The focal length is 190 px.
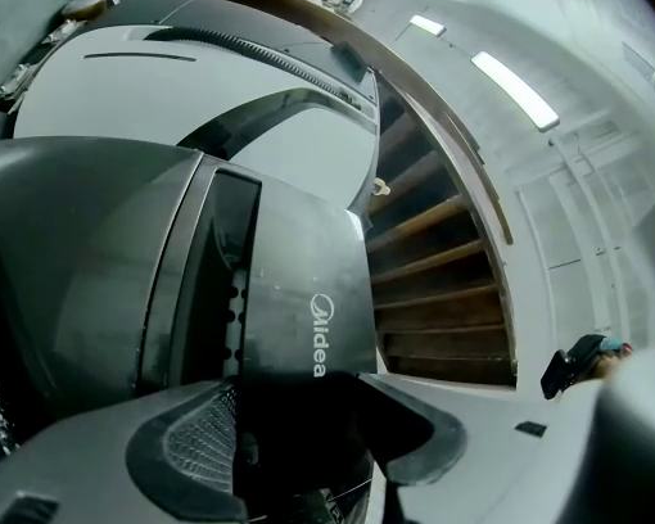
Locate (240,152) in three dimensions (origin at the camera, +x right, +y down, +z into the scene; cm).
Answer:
(-13.6, -18.4, 28.1)

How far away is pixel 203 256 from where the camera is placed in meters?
0.090

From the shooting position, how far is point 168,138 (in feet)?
0.708

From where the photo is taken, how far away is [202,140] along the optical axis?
9.62 inches

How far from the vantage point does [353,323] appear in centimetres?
10.6

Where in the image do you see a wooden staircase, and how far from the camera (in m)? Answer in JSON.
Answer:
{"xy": [445, 307], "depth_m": 1.346}

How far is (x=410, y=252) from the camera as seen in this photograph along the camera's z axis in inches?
54.21

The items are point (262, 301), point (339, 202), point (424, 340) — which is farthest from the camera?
point (424, 340)

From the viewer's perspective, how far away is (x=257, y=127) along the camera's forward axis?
28.9cm

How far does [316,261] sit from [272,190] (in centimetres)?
5.2

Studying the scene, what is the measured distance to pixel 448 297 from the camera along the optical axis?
126.4 cm

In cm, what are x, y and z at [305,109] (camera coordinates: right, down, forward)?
(-3.6, -30.0, 33.5)

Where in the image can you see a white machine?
(150, 76)

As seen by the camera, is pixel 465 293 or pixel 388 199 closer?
pixel 465 293

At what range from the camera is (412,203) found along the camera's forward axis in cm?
125.3

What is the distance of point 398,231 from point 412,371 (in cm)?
135.1

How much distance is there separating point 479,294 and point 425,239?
0.524 metres

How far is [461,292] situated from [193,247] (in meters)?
1.426

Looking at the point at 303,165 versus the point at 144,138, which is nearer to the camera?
the point at 144,138
